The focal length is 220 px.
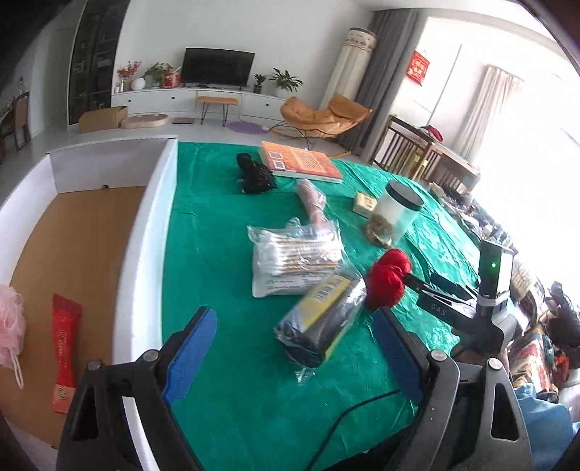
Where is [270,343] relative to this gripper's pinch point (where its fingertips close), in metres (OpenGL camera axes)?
(-0.025, -0.073, -0.107)

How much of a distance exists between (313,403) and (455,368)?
7.54 inches

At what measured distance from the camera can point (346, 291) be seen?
0.817ft

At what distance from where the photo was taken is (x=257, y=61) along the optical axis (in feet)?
6.56

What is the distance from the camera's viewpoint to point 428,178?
300.1 cm

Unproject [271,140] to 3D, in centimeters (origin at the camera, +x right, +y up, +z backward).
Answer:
(-22.8, 115.8, -216.9)

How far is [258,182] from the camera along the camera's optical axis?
418mm

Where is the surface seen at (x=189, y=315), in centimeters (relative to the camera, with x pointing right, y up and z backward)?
(-12.1, -7.7, -23.1)

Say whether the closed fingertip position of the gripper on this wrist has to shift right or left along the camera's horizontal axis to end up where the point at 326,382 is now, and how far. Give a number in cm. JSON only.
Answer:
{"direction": "right", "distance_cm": 3.8}

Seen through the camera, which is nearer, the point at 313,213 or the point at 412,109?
the point at 313,213

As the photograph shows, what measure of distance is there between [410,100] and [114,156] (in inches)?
117.94

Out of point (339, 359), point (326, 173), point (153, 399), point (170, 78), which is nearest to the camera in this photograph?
point (153, 399)

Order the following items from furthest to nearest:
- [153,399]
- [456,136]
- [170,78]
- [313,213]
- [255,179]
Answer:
[456,136], [170,78], [255,179], [313,213], [153,399]

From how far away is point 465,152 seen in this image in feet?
7.99

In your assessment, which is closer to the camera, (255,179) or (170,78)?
(255,179)

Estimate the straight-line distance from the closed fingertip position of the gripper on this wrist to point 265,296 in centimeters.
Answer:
15.6

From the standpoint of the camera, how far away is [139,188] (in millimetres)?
348

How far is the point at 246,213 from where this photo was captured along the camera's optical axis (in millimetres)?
389

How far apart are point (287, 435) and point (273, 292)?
0.17 metres

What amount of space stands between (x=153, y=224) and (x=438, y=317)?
1.069 feet

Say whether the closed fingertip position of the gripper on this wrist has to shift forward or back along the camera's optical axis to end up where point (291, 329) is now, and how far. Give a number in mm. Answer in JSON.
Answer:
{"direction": "forward", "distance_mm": 80}

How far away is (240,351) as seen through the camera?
221mm

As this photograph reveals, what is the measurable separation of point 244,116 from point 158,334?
2868mm

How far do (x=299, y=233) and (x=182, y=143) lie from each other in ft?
1.59

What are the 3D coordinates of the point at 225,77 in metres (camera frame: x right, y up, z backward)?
(-0.833, 2.121, -2.054)

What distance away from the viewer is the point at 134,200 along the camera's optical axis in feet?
1.06

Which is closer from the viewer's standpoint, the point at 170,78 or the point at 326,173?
the point at 326,173
